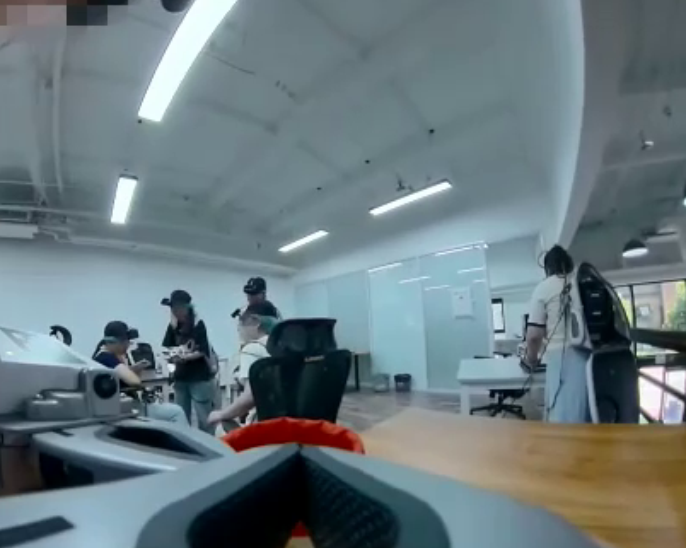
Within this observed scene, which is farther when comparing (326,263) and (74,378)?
(326,263)

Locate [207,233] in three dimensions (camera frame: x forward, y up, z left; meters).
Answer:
(4.688, 0.881, 2.627)

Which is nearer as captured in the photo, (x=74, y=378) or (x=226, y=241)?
(x=74, y=378)

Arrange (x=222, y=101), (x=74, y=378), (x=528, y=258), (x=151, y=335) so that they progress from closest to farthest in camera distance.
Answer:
(x=74, y=378), (x=222, y=101), (x=151, y=335), (x=528, y=258)

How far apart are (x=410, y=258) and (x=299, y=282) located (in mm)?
2664

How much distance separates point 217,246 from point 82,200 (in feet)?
8.356

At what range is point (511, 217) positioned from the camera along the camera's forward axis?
12.766 ft

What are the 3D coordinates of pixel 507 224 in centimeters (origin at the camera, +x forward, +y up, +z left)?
(391.9, 85.3, -263.0)

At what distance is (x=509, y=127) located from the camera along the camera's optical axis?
10.085ft

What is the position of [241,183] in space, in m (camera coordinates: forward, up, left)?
(3.972, 1.515, 1.599)

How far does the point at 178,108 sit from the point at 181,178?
51.93 inches

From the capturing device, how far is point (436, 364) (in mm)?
4153

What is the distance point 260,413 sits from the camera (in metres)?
0.909

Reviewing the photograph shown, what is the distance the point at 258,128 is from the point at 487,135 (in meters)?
3.004

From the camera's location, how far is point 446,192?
448.5 centimetres

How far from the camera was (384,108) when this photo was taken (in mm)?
2997

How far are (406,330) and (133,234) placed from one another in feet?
16.712

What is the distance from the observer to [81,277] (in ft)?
9.294

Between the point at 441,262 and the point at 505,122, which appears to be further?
the point at 441,262

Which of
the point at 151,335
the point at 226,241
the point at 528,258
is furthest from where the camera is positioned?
the point at 226,241

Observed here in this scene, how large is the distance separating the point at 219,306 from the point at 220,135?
3.030 m

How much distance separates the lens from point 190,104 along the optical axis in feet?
7.935

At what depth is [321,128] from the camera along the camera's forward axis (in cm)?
321.5
